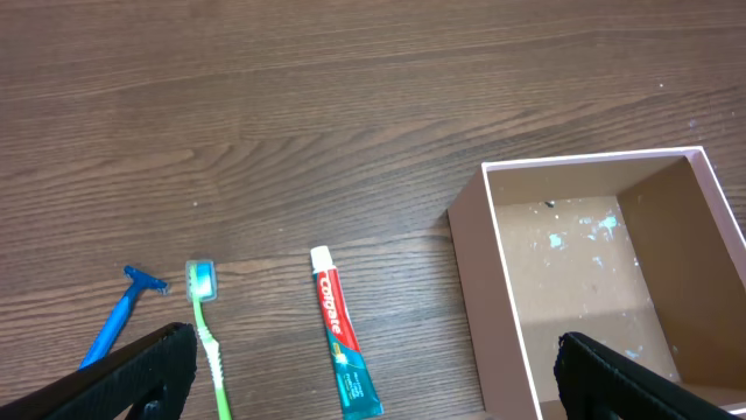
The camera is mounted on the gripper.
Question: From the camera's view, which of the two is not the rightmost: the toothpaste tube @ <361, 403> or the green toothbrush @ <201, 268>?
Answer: the green toothbrush

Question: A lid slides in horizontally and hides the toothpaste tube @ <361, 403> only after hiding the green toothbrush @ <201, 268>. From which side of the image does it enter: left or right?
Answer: left

